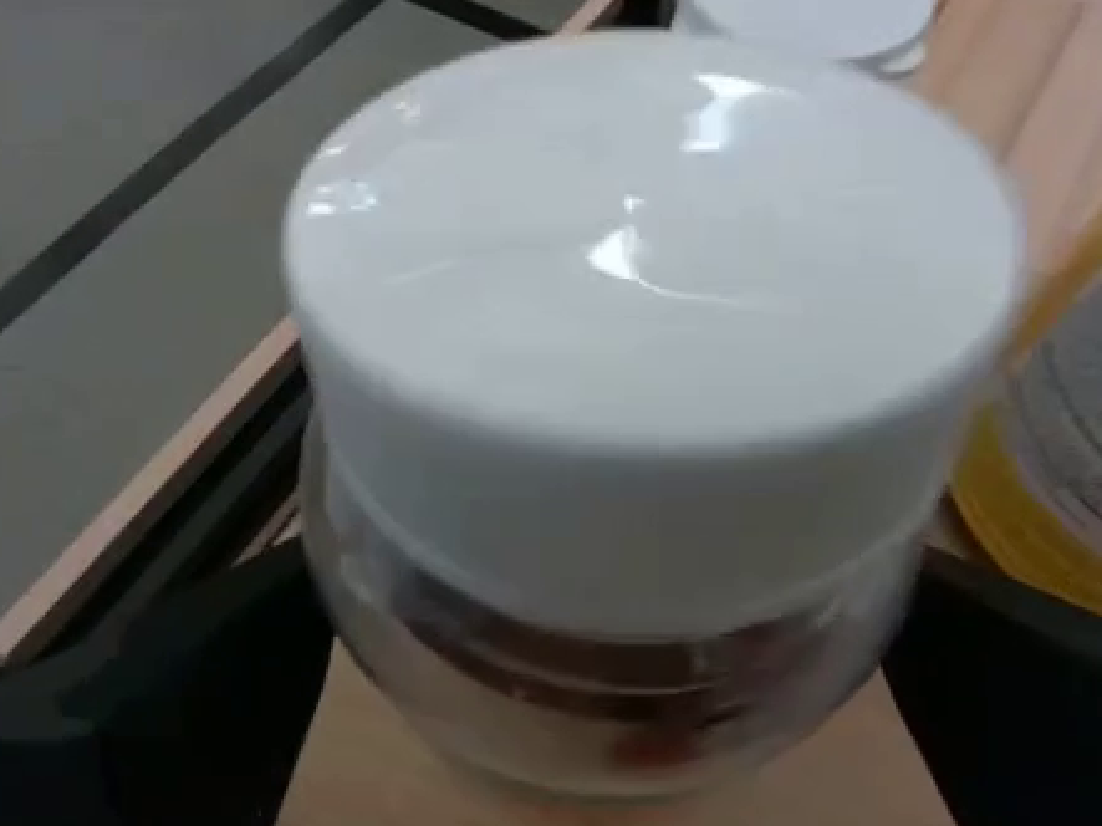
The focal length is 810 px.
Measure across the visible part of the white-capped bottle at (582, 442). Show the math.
Actual size ≈ 7.8 cm
Edges: (463, 762), (733, 42)
Apparent size = √((733 − 463)² + (762 − 42)²) = 769 px
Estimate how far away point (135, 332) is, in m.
1.364
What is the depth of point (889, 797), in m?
0.145
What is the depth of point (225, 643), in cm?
7.3
